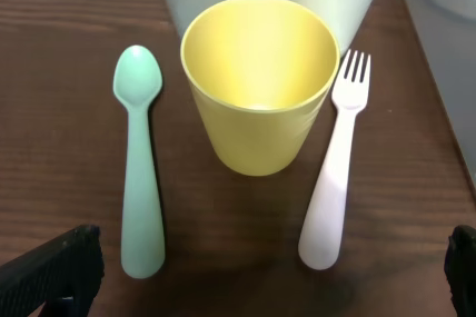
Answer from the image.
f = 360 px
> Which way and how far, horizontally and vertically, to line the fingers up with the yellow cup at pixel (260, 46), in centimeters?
left 0.4 cm, up 1.8 cm
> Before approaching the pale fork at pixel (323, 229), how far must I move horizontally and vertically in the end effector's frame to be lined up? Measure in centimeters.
right 3.1 cm, down 7.3 cm
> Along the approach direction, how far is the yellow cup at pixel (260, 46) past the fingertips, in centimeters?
13.4 cm
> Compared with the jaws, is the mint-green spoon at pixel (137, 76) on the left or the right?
left
